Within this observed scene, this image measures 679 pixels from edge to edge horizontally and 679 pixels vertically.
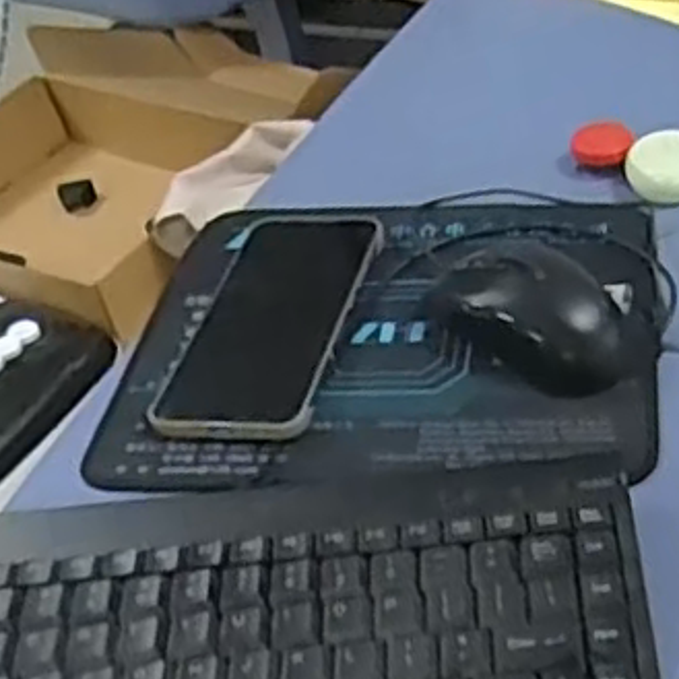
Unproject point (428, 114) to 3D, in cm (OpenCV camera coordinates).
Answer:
(6.0, -14.9, 77.8)

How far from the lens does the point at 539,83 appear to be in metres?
0.774

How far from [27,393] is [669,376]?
0.579m

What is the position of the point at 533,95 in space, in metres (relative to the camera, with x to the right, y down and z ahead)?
(0.129, -0.162, 0.769)

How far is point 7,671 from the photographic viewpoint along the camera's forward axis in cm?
44.0

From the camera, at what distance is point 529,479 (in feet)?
1.515

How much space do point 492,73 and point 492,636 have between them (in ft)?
1.560

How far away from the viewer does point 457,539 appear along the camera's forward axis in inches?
17.40

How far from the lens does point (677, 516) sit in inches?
18.20

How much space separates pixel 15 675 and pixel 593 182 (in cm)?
43.7

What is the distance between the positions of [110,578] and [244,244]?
240 millimetres

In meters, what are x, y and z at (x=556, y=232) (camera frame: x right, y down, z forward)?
(0.115, -0.057, 0.611)

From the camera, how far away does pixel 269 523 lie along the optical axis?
1.527 ft

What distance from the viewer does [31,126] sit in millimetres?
1307

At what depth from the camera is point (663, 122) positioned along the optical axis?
28.64 inches

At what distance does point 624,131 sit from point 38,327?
1.697ft

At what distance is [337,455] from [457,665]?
0.139 meters

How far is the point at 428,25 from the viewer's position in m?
0.816
